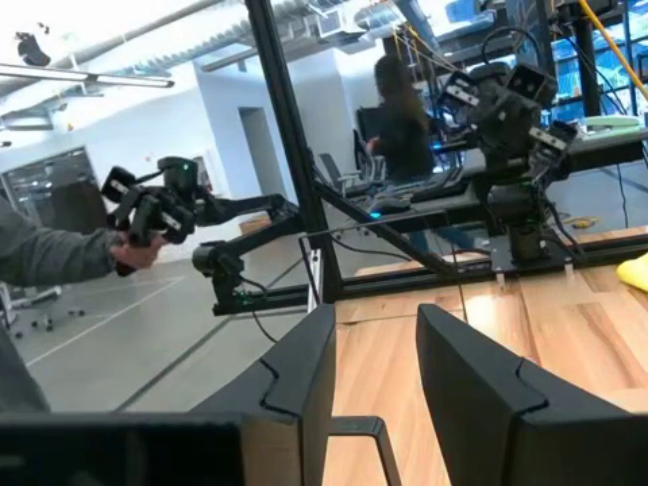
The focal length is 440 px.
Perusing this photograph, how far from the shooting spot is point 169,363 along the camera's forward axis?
2.925 m

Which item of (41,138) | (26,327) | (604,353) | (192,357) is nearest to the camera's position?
(604,353)

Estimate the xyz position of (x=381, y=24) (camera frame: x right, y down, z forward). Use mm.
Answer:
(664, -2509, 5008)

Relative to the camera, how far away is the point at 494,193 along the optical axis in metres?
0.727

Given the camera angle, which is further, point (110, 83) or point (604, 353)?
point (110, 83)

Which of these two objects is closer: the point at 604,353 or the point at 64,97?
the point at 604,353

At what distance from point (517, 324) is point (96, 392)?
2882mm

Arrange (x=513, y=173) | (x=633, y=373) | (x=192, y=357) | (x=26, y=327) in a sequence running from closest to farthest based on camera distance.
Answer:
(x=633, y=373), (x=513, y=173), (x=192, y=357), (x=26, y=327)

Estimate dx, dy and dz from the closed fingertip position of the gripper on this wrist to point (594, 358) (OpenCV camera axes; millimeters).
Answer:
(283, 108, 356)

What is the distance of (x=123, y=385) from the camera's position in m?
2.759

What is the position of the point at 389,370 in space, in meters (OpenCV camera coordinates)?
(0.071, 0.138, 0.469)

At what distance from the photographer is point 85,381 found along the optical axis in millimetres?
2979

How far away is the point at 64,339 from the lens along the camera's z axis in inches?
155.28

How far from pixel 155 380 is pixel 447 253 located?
2356 millimetres

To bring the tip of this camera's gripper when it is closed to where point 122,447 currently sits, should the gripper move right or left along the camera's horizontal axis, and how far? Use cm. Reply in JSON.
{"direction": "left", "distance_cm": 3.1}

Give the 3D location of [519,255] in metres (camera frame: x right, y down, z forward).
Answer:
(0.338, 0.022, 0.743)

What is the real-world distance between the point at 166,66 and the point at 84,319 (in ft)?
10.014

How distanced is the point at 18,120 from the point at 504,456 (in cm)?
626.0

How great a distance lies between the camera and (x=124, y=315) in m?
4.382

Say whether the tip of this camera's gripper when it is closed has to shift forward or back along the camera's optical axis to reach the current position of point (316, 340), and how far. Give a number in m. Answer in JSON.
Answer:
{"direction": "back", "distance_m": 0.026}

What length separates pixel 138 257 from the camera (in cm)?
71.5

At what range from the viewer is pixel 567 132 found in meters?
0.568

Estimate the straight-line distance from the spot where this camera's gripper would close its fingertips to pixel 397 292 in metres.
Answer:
0.731

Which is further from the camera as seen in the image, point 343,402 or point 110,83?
point 110,83

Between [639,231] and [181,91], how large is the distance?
5450mm

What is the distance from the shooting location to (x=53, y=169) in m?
5.159

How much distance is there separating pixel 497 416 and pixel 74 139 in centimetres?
608.1
